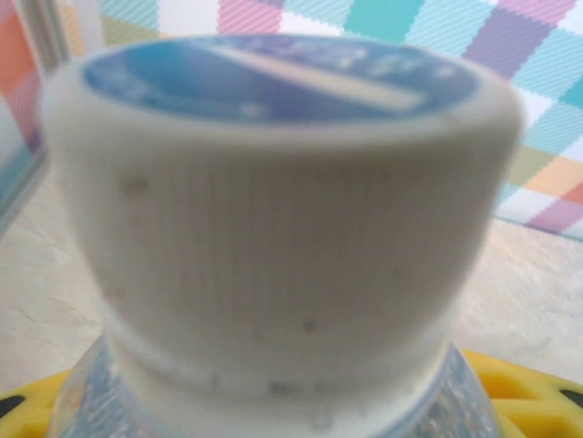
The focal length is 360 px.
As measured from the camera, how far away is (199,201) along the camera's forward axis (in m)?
0.085

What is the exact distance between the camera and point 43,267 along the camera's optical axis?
1.535 feet

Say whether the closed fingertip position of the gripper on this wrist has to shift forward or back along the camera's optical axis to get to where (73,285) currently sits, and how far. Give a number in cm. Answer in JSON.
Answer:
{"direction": "forward", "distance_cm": 37.2}

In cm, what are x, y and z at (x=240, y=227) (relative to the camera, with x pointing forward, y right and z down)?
(8.5, -1.1, 0.2)

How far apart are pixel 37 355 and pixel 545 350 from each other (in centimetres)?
74.4

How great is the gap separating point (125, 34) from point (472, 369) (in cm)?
64.0

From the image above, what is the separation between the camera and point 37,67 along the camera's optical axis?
22.23 inches

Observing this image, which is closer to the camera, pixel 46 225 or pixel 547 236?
pixel 46 225

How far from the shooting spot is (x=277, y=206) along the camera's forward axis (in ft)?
0.288

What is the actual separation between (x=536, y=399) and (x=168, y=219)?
0.266 ft

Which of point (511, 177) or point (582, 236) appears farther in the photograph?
point (582, 236)

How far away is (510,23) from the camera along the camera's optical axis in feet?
1.540

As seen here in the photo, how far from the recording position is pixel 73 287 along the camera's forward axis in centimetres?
46.3

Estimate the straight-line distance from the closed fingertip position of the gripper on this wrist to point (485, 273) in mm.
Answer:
671

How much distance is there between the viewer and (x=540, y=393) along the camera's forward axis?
0.061m

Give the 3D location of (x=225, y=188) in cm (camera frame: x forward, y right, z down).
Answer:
(8.6, -1.5, -0.8)

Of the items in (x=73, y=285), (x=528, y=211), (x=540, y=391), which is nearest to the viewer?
(x=540, y=391)

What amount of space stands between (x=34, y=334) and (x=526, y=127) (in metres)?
0.776

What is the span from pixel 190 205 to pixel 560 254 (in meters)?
0.878

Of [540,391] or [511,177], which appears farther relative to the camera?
[511,177]

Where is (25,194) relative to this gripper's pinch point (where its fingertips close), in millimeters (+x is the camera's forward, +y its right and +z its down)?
(433, -388, -73)

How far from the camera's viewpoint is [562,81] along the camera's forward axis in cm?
52.2

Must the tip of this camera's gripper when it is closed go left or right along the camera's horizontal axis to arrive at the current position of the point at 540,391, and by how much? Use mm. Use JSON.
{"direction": "right", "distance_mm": 44}

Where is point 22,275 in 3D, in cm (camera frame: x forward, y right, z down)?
(45.6, -34.1, 7.1)

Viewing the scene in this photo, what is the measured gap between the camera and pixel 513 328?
0.598 m

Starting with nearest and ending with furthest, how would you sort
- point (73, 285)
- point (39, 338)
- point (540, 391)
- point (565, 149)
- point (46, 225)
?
point (540, 391), point (39, 338), point (73, 285), point (46, 225), point (565, 149)

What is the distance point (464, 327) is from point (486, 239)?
213 mm
